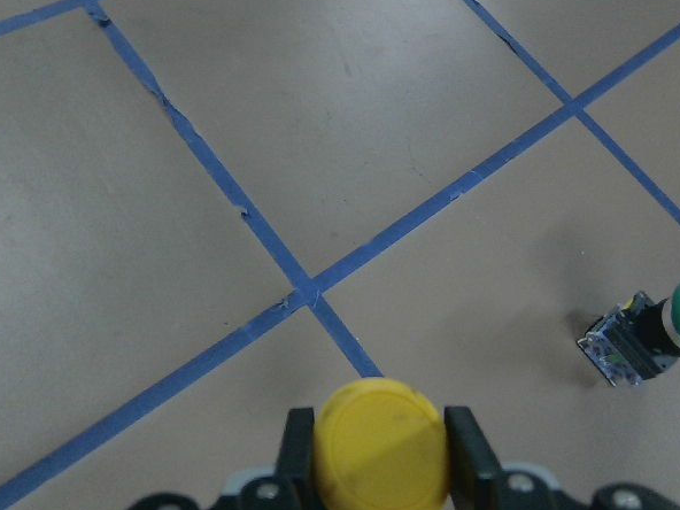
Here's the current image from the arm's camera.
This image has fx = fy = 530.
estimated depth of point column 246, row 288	28.4cm.
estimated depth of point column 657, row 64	41.0cm.
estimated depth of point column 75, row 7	33.2cm.
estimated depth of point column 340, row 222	30.9cm.
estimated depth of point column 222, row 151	31.3cm.
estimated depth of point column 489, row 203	33.3cm.
